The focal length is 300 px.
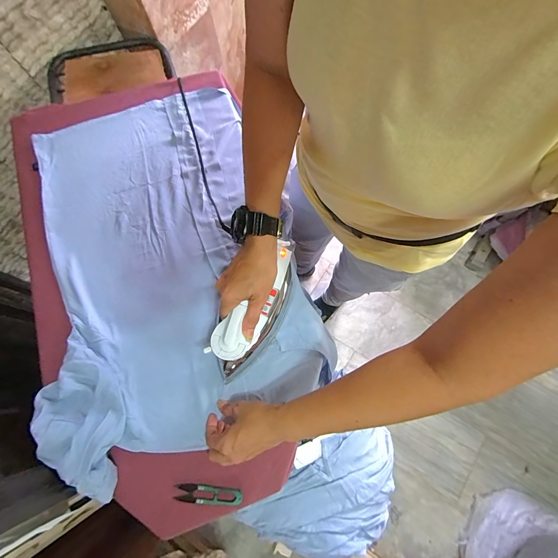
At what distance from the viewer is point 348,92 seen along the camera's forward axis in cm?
24.7

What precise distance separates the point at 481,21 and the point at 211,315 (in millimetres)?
480

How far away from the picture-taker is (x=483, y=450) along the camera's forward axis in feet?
3.844

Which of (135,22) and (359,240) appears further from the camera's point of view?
(135,22)

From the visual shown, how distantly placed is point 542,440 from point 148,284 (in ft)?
5.076

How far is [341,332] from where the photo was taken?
4.303 ft

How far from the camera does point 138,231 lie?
56.8 cm

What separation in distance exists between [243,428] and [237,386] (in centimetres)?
9.5

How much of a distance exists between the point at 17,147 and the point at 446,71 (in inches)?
30.46

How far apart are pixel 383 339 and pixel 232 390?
3.170 ft

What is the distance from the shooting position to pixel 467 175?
8.61 inches

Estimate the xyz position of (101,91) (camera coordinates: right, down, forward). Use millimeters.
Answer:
(-415, -438, 692)

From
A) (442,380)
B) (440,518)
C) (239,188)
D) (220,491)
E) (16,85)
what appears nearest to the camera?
(442,380)

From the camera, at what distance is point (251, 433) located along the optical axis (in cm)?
40.1

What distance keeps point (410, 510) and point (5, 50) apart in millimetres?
1810

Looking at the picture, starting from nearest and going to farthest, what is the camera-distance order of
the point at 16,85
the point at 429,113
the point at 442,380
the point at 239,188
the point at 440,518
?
the point at 429,113
the point at 442,380
the point at 239,188
the point at 16,85
the point at 440,518

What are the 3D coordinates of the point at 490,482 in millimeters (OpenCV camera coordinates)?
(800, 769, 1123)

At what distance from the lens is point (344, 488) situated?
669 mm

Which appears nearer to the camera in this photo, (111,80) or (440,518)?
(111,80)

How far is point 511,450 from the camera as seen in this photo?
1.160 m

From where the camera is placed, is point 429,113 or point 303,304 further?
point 303,304

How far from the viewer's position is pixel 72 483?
420 millimetres

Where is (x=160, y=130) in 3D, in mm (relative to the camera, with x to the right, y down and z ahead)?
(-255, -320, 636)
